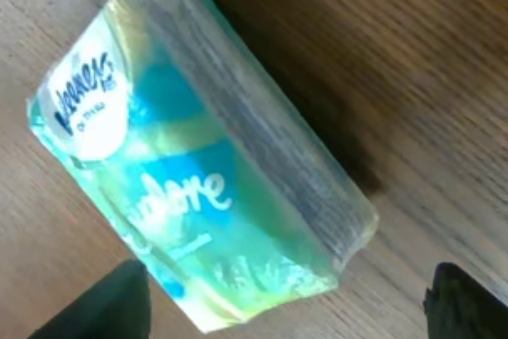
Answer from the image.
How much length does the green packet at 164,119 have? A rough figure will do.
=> Probably 7 cm.
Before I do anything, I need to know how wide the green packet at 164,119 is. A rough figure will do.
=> Close to 5 cm.
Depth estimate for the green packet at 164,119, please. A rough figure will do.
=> The depth is 11 cm.
